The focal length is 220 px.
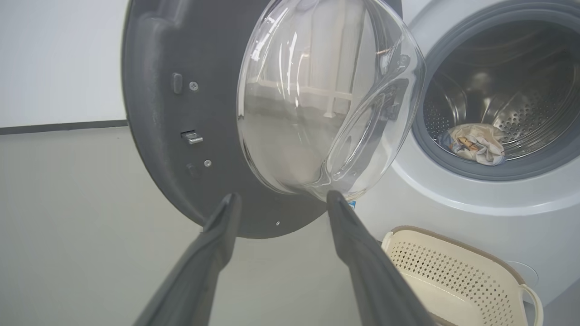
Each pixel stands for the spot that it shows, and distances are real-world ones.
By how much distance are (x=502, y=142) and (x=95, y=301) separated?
1004mm

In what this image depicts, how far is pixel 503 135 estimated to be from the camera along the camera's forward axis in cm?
52.5

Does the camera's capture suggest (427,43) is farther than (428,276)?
No

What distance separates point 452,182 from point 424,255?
0.219 m

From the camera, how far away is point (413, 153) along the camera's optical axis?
1.830ft

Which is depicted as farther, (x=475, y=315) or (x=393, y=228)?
(x=393, y=228)

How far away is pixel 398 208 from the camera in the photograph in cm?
62.5

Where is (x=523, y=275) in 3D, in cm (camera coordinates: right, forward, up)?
(55.7, 50.0, -24.4)

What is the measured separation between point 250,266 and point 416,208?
1.541ft

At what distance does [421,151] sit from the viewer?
54.6cm

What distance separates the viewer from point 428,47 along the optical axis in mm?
450

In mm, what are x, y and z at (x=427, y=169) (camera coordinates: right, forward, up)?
(346, 553, 12)

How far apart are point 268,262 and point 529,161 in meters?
0.636

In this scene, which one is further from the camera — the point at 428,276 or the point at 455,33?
the point at 428,276

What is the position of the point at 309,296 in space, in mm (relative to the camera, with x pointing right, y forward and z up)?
(45, 529, -297)

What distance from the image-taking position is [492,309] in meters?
0.458

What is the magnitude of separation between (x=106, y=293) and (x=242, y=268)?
0.300 m

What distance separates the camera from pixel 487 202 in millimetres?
500

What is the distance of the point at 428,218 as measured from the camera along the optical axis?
1.915 ft

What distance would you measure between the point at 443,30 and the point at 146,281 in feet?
2.758

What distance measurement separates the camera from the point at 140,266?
20.91 inches
